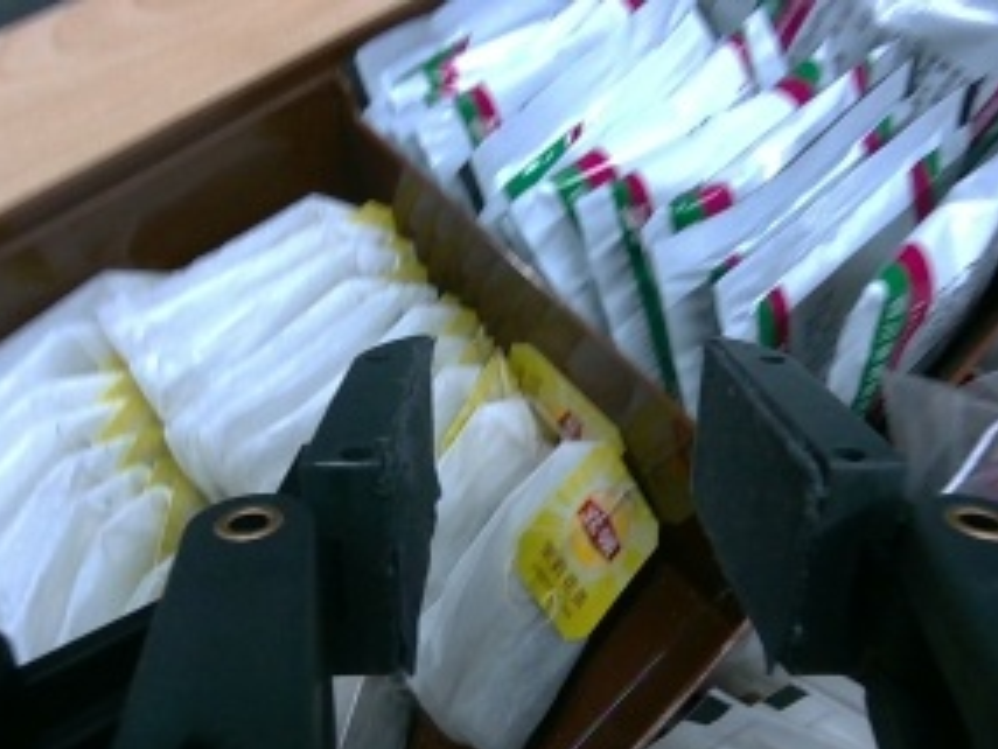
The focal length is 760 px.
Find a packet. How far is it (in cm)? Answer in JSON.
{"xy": [548, 565], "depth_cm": 13.6}
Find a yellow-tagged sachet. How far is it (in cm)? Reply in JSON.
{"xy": [590, 540], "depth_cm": 14.0}
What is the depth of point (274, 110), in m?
0.145
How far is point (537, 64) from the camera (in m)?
0.156
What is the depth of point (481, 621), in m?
0.131
